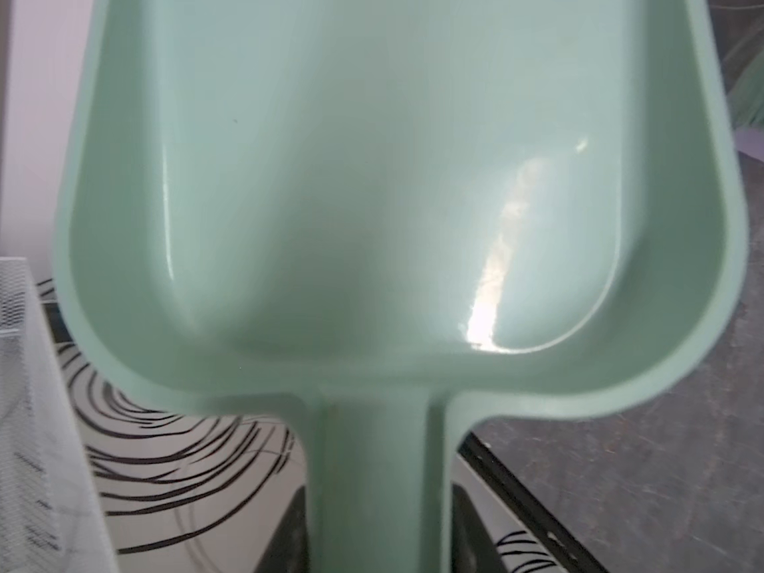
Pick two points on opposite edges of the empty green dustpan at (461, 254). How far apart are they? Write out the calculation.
Physical size: about 13.5 cm
Edges: (57, 281), (746, 236)
Size in pixels = sqrt((746 - 57)^2 + (281 - 236)^2) = 690 px
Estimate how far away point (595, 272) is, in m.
0.111
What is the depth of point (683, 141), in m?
0.097
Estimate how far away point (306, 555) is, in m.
0.073
